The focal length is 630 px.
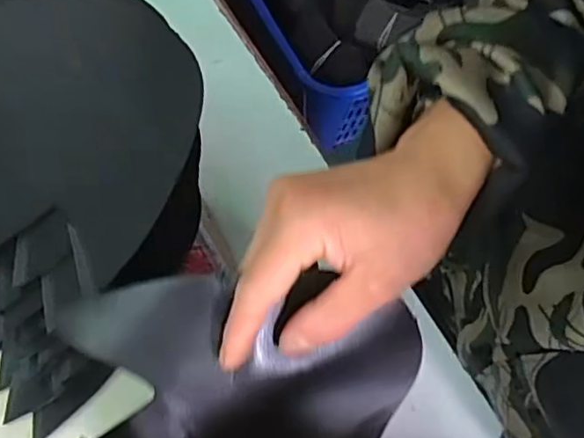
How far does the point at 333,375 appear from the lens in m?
0.329

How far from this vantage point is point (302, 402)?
32.7 cm

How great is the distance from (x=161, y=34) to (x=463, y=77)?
0.192m

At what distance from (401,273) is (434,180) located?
0.043m

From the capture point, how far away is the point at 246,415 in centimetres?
31.7

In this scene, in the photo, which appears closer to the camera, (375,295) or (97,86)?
(375,295)

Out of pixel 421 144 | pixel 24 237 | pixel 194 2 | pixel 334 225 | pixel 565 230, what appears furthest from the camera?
pixel 194 2

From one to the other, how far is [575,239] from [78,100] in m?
0.288

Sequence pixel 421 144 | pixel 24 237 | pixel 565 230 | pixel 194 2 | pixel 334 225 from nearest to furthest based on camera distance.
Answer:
pixel 334 225
pixel 421 144
pixel 24 237
pixel 565 230
pixel 194 2

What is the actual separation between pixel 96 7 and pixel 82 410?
0.236 metres

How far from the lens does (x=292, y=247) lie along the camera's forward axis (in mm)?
263

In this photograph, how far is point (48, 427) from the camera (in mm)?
342

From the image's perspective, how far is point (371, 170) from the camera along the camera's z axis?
0.942 feet

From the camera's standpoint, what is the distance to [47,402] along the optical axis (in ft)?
1.130

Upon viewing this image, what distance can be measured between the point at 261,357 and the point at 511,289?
0.143 meters

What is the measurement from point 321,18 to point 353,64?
104mm

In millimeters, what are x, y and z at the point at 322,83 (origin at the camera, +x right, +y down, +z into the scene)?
(49, -228, 1091)

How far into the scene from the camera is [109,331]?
285mm

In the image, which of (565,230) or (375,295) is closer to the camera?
(375,295)

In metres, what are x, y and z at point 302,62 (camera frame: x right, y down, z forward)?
(0.015, -0.264, 1.086)

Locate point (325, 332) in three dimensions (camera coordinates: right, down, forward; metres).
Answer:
(0.015, 0.052, 0.283)

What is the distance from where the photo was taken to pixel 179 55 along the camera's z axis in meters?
0.379
